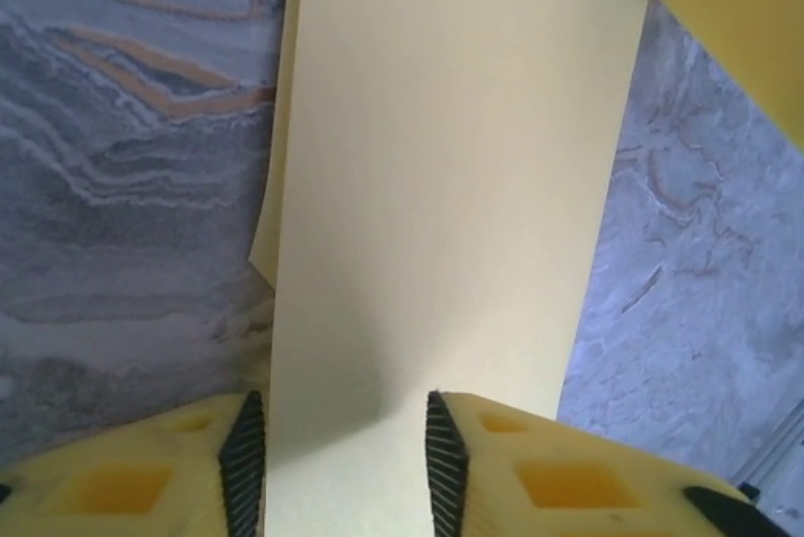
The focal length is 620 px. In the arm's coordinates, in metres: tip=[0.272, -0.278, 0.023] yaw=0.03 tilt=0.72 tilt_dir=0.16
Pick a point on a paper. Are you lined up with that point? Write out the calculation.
Paper: at (454, 132)
Where the gripper would land if it went straight down: (300, 390)
Error right in the image ≈ 0.033 m
Error up in the image ≈ 0.038 m
Image right, in the arm's axes = (cos(yaw), sin(yaw)) = (cos(0.03), sin(0.03)) = (1.000, 0.030)
Image up, in the arm's axes = (-sin(yaw), cos(yaw)) = (-0.030, 1.000)
Move = error right * image right + error up * image up = 0.033 * (1.000, 0.030) + 0.038 * (-0.030, 1.000) = (0.032, 0.039) m
New position = tip + move = (0.272, -0.278) + (0.032, 0.039) = (0.304, -0.239) m
Length of the move = sqrt(0.032^2 + 0.039^2) = 0.050 m
Lined up (within 0.02 m)? 0.050 >= 0.02, so no
